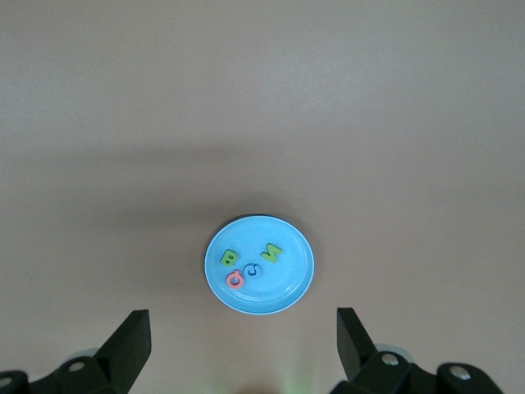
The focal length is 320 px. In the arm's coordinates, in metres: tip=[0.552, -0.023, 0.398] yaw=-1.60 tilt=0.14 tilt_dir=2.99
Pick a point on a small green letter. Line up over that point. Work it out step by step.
Small green letter: pixel (230, 256)
Where the gripper would land: (259, 174)
Gap right in the picture ≈ -0.054 m
Gap up in the picture ≈ -0.152 m
Picture right, in the arm's axes = (cos(yaw), sin(yaw)) = (cos(-1.60), sin(-1.60)) = (-0.029, -1.000)
Picture up, in the arm's axes = (-sin(yaw), cos(yaw)) = (1.000, -0.029)
Move = gap right · picture right + gap up · picture up = -0.054 · (-0.029, -1.000) + (-0.152) · (1.000, -0.029) = (-0.150, 0.058) m
Target = tip + move = (0.552, -0.023) + (-0.150, 0.058) = (0.402, 0.035) m
Distance to move = √((-0.150)² + 0.058²) = 0.161 m
Already lined up (within 0.02 m)? 0.161 ≥ 0.02, so no
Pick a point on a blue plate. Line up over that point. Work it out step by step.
Blue plate: pixel (259, 258)
Where the gripper would land: (259, 174)
Gap right in the picture ≈ -0.001 m
Gap up in the picture ≈ -0.157 m
Picture right, in the arm's axes = (cos(yaw), sin(yaw)) = (cos(-1.60), sin(-1.60)) = (-0.029, -1.000)
Picture up, in the arm's axes = (-sin(yaw), cos(yaw)) = (1.000, -0.029)
Move = gap right · picture right + gap up · picture up = -0.001 · (-0.029, -1.000) + (-0.157) · (1.000, -0.029) = (-0.157, 0.006) m
Target = tip + move = (0.552, -0.023) + (-0.157, 0.006) = (0.395, -0.017) m
Distance to move = √((-0.157)² + 0.006²) = 0.157 m
Already lined up (within 0.02 m)? 0.157 ≥ 0.02, so no
